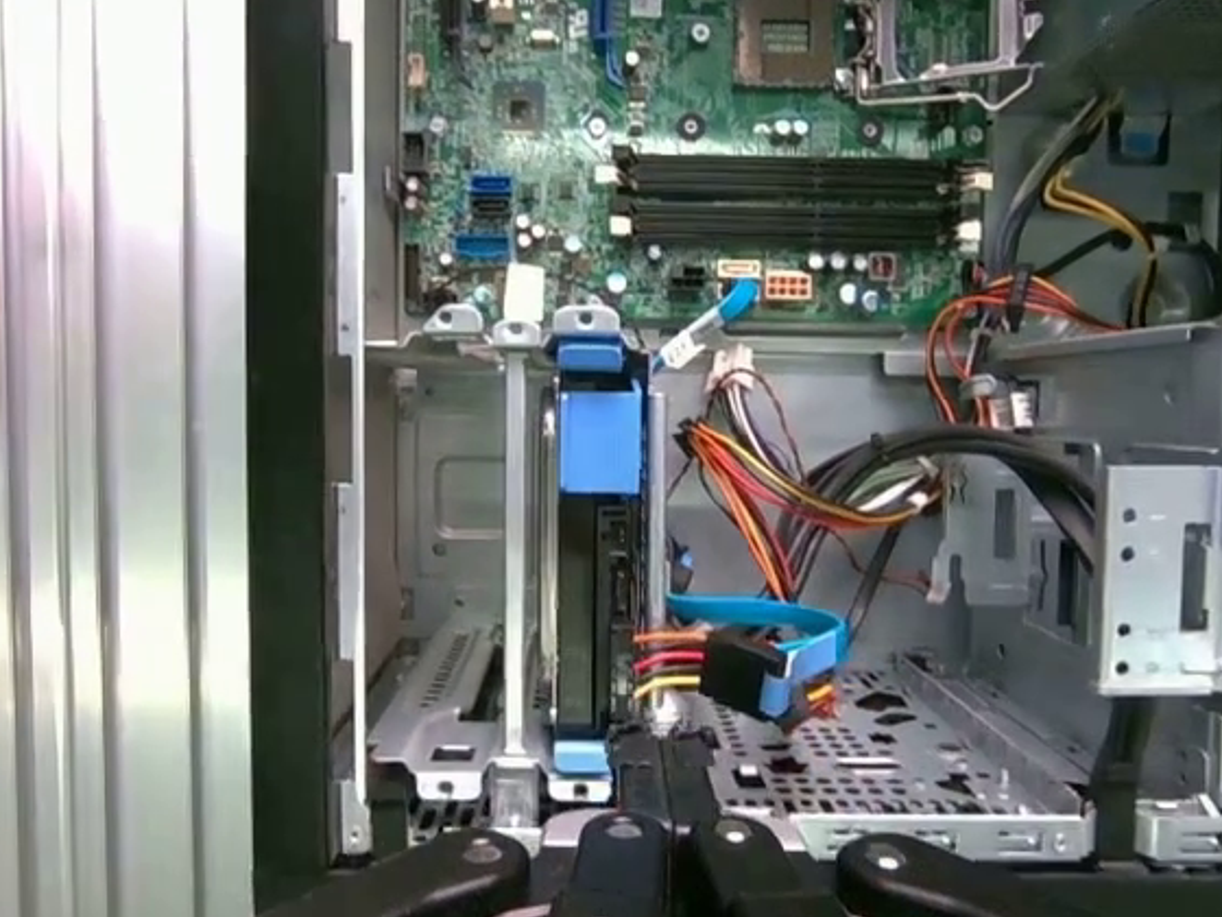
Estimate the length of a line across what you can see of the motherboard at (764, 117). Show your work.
True size ~ 24.6 cm
Edges: (404, 108), (984, 124)
Size in pixels = sqrt((984 - 404)**2 + (124 - 108)**2) = 580 px
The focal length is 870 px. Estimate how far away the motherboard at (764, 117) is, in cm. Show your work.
Distance = focal length * true size / size in pixels = 870 * 24.6 / 580 = 36.9 cm
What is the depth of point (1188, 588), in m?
0.227
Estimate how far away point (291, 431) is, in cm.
21.0
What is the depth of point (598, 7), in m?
0.354
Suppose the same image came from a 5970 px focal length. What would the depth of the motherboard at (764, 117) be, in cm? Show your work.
Distance = focal length * true size / size in pixels = 5970 * 24.6 / 580 = 253.2 cm
